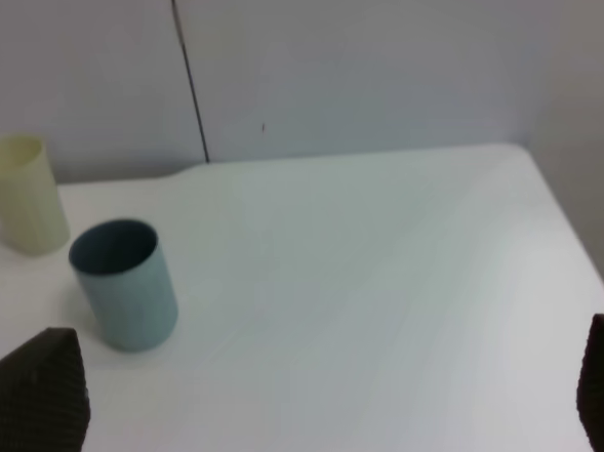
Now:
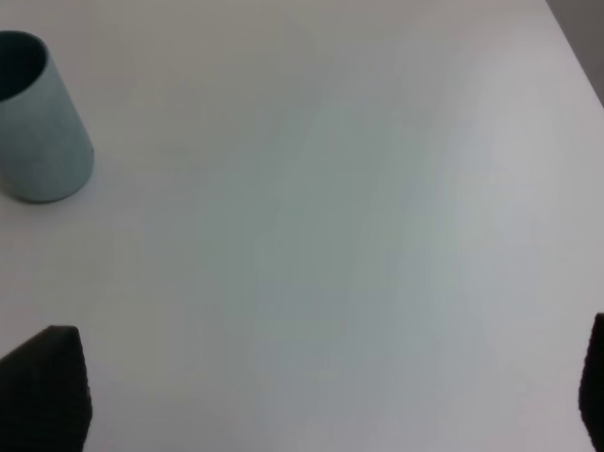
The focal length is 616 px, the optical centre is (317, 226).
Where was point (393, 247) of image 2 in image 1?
[422, 401]
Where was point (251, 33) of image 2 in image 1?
[307, 215]
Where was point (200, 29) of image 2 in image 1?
[266, 210]
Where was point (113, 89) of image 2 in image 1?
[194, 258]
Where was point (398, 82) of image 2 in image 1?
[426, 259]
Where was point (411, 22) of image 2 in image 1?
[437, 209]
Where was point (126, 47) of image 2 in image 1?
[206, 224]
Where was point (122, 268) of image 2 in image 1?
[197, 409]
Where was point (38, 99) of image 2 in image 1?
[148, 271]
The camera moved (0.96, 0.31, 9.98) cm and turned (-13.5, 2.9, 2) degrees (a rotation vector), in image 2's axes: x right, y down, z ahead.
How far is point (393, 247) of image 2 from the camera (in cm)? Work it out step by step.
Same point in image 1: (422, 401)
Lens distortion: small
Without the rotation = (422, 401) rotated by (13.5, -2.9, -2) degrees = (390, 248)
Disparity in x = 390 - 393 = -3 px, too small to triangulate
Depth ~ 40.3 cm
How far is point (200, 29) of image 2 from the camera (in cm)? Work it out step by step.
Same point in image 1: (266, 210)
Lens distortion: small
Without the rotation = (266, 210) rotated by (13.5, -2.9, -2) degrees = (229, 63)
Disparity in y = 63 - 29 = 34 px
Pixels from centre = 63 - 226 = -163 px
Depth = (focal length * move down - pixels from centre * move ahead) / disparity = (616 * 0.31 - (-163) * 9.98) / 34 = (190.96 - (-1626.74)) / 34 = 1817.7 / 34 = 53.5 cm
